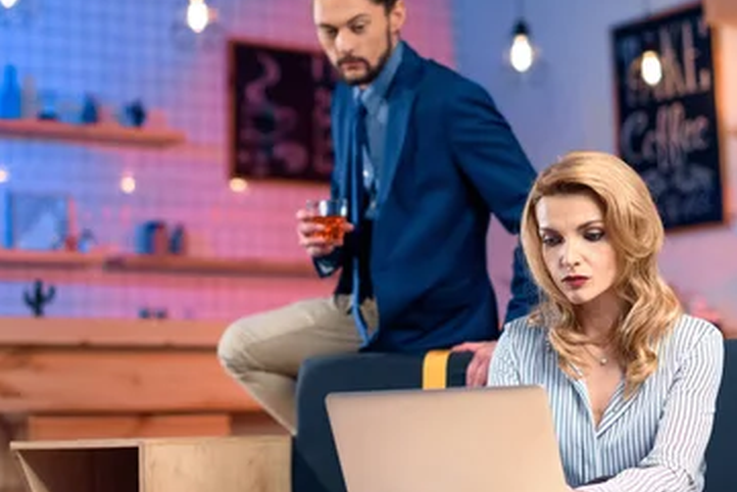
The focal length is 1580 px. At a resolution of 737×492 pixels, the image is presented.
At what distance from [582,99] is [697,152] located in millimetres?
858

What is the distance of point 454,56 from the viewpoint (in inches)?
348

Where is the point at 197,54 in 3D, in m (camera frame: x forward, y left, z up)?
(8.03, 0.87, 0.98)

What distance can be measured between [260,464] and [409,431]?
175cm

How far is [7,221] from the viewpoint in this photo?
738 centimetres

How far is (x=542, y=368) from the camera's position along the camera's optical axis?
2734mm

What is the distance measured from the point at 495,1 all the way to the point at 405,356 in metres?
5.30

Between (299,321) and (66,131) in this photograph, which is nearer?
(299,321)

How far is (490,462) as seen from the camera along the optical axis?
1.93 metres

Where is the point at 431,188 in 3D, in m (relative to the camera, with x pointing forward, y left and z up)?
(3.60, -0.14, 0.13)

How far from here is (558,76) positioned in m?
8.10

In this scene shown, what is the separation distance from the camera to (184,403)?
15.1 ft

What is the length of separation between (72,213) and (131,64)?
82 cm

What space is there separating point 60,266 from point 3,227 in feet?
1.08

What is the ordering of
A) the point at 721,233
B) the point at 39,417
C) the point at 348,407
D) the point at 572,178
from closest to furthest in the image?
1. the point at 348,407
2. the point at 572,178
3. the point at 39,417
4. the point at 721,233

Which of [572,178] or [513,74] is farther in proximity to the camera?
[513,74]

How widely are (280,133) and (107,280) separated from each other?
1.25 m

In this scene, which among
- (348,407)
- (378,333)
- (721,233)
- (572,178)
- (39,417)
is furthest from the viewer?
(721,233)

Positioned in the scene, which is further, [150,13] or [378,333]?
[150,13]

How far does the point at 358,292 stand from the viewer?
3705 millimetres

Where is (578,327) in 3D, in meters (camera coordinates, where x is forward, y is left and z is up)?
(2.72, -0.36, -0.14)

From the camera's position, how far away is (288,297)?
8112 mm

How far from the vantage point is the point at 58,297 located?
7.50m
